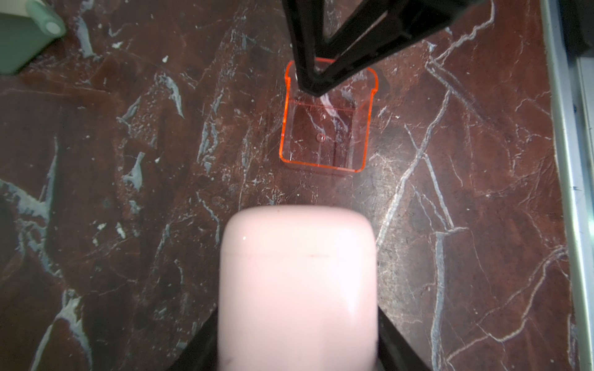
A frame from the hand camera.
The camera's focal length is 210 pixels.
**Question:** Where is the tray located at column 284, row 128 left-right relative to the gripper fingers, and how far? I need it in cm.
**Answer:** left by 0.9 cm

**Question:** What is the up/down distance the TCP must travel in the tool frame to align with the tray located at column 284, row 128?
A: up by 5.3 cm
B: down by 5.3 cm
**Answer:** A: up by 5.3 cm

**Question:** Along the gripper's pointing direction, how far is the fingertip plane from the tray located at column 284, row 128?
A: 13.2 cm
B: 9.0 cm
C: 19.4 cm
D: 6.2 cm
**Answer:** B: 9.0 cm

